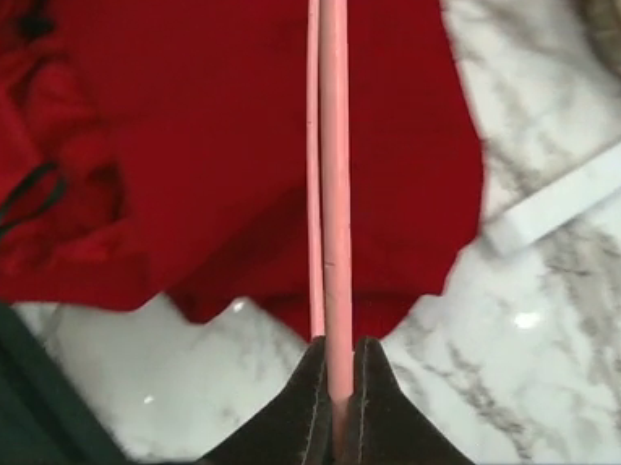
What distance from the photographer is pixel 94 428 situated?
0.390 meters

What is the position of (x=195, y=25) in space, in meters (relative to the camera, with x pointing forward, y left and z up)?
(0.363, 0.062, 0.114)

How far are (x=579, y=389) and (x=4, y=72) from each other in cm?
41.9

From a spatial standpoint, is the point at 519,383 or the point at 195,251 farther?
the point at 519,383

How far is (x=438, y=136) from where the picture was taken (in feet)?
1.314

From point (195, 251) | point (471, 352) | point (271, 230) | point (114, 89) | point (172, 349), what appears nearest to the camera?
point (195, 251)

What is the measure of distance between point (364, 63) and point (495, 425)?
0.259 metres

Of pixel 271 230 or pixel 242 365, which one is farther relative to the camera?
pixel 242 365

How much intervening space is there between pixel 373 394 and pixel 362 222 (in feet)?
0.908

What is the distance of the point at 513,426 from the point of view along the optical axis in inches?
16.93

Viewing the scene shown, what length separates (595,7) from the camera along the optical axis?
0.454m

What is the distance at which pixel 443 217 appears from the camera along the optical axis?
1.250ft

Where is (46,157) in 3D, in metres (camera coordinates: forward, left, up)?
(0.365, 0.143, 0.040)

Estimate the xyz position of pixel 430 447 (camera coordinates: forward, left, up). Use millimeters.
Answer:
(80, -16, -28)

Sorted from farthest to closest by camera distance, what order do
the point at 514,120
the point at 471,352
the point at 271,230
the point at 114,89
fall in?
the point at 514,120
the point at 471,352
the point at 271,230
the point at 114,89

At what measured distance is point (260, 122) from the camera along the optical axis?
35.0cm

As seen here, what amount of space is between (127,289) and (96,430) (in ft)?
0.481

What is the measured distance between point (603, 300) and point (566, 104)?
0.153m

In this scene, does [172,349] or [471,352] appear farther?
[471,352]

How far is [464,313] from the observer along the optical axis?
438 millimetres

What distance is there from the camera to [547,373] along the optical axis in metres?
0.440

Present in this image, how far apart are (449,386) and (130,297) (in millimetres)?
238

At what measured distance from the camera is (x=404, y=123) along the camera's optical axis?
400 mm
